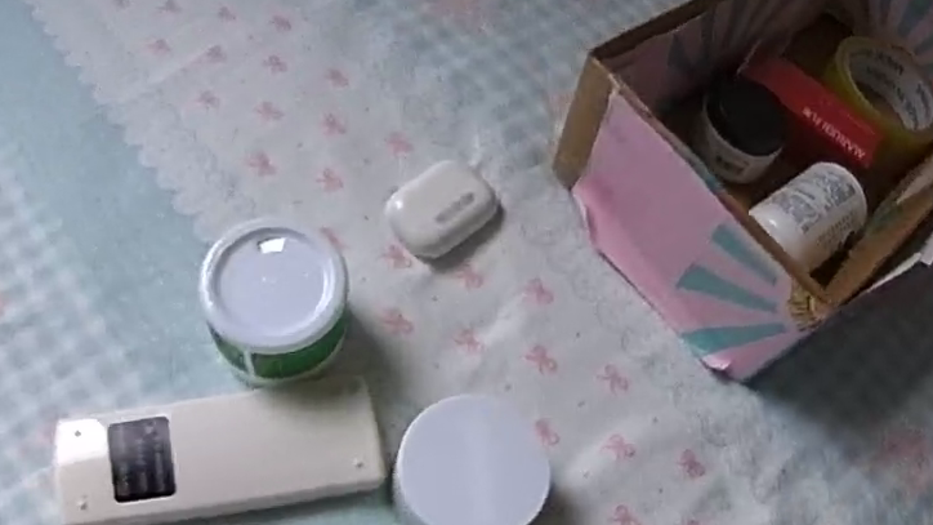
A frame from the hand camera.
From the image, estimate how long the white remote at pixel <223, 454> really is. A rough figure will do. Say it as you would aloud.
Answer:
Seven inches
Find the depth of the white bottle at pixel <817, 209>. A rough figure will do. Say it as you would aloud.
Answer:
Sixteen inches
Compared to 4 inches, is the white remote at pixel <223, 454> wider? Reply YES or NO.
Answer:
NO
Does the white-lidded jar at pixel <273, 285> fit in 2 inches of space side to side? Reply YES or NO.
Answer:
NO
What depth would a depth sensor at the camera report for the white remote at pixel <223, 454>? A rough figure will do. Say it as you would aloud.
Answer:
Fifteen inches
